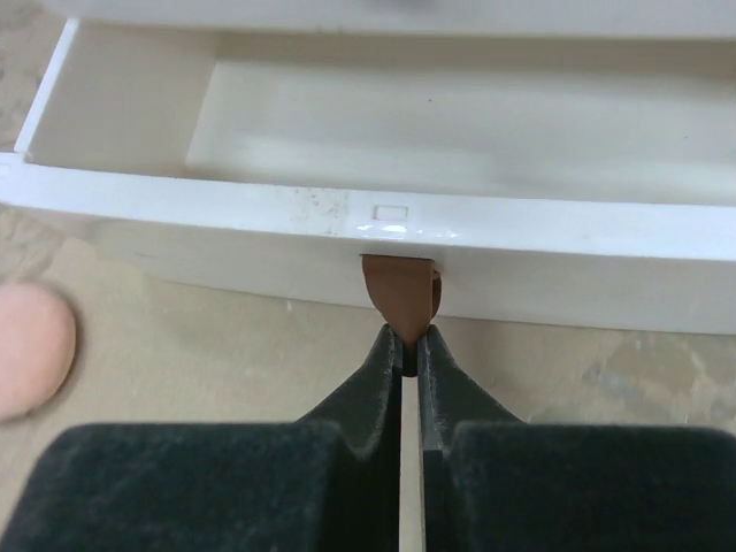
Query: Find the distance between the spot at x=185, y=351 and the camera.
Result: It's roughly 21.3 cm from the lens.
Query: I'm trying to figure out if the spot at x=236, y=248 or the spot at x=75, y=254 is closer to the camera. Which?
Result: The nearer one is the spot at x=236, y=248.
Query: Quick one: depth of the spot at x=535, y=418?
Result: Its depth is about 17.3 cm.
